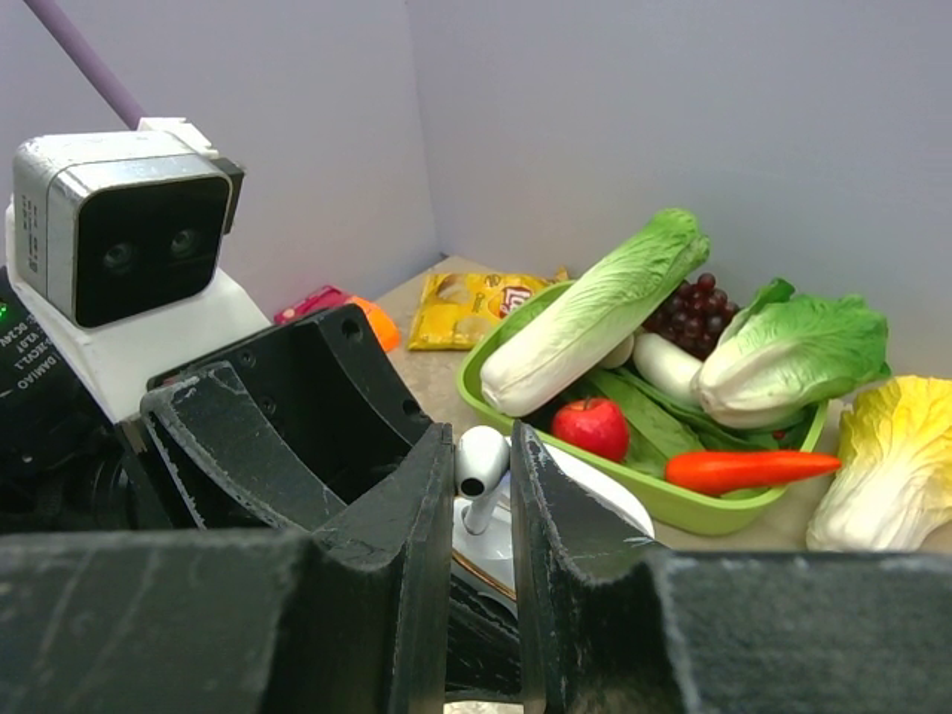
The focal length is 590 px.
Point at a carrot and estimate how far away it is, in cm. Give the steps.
Pixel: (705, 472)
Opposite edges: (665, 473), (823, 473)
Apparent size = 823 − 665 = 158 px
True size ≈ 12.6 cm
Depth = focal length × true size ÷ apparent size = 590 × 12.6 ÷ 158 = 47.1 cm
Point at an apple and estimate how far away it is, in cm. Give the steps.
Pixel: (592, 424)
Opposite edges: (560, 410), (628, 437)
Apparent size = √((628 − 560)² + (437 − 410)²) = 73 px
True size ≈ 7.0 cm
Depth = focal length × true size ÷ apparent size = 590 × 7.0 ÷ 73 = 56.6 cm
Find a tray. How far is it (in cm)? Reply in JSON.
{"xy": [699, 513], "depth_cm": 50.6}
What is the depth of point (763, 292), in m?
0.583
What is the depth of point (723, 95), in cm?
58.6
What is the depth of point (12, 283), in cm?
14.8
